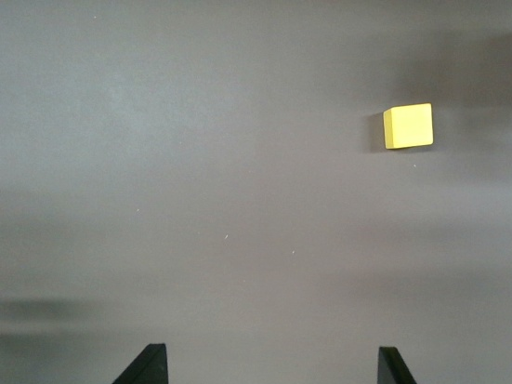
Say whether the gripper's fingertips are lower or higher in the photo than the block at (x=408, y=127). Lower
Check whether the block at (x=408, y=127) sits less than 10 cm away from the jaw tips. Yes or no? No
